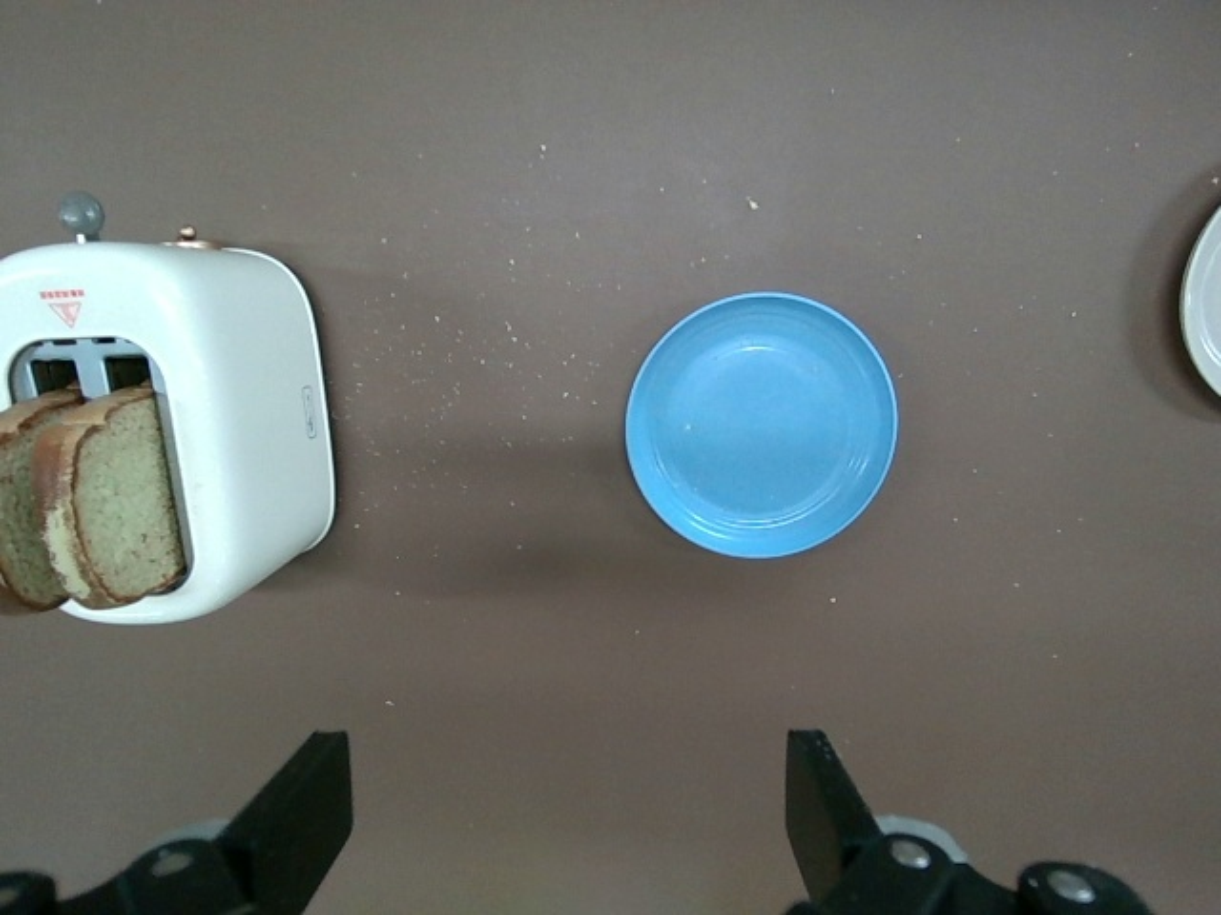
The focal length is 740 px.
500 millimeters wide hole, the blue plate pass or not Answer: yes
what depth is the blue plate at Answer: approx. 554 millimeters
